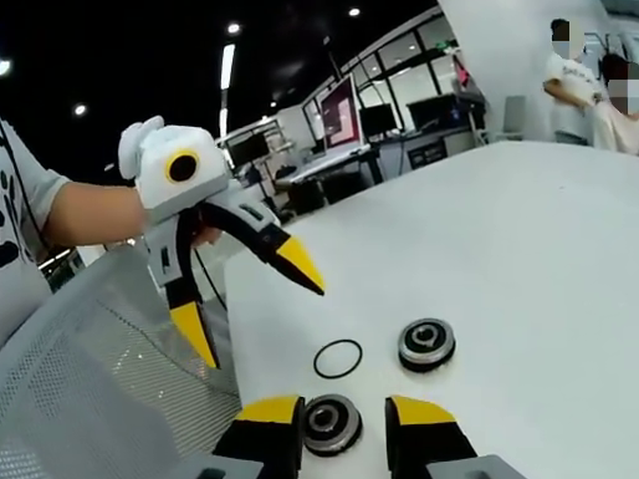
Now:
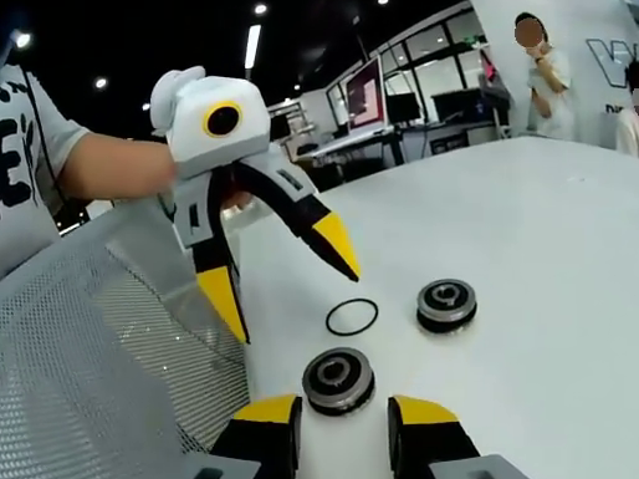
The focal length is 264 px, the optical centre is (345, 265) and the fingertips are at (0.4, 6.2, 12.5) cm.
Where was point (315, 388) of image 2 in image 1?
[308, 434]
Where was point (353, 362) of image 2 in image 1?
[341, 409]
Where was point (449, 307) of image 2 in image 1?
[428, 349]
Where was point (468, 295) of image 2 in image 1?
[446, 334]
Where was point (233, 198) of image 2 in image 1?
[203, 235]
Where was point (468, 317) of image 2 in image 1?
[447, 356]
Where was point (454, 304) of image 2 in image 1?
[433, 345]
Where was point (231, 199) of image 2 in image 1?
[202, 236]
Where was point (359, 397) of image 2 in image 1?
[350, 438]
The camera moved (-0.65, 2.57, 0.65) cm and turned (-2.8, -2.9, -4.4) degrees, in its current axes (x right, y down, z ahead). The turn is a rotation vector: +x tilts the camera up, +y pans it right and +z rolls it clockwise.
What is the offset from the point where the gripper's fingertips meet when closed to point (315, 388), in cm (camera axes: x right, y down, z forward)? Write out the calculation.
In image 1: (308, 434)
Lens distortion: too large to triangulate
Depth ~ 13.3 cm
Right of the camera ~ -1.7 cm
Down from the camera ~ 6.8 cm
From the fingertips = (right, down, depth) - fingertips = (-1.7, 6.8, 13.3) - (0.4, 6.2, 12.5) = (-2.1, 0.6, 0.8) cm
Between the fingers? maybe
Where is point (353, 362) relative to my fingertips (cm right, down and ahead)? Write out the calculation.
In image 1: (341, 409)
Lens distortion: too large to triangulate
Depth ~ 14.3 cm
Right of the camera ~ 0.5 cm
Down from the camera ~ 5.5 cm
From the fingertips = (right, down, depth) - fingertips = (0.5, 5.5, 14.3) - (0.4, 6.2, 12.5) = (0.1, -0.7, 1.8) cm
Between the fingers? no
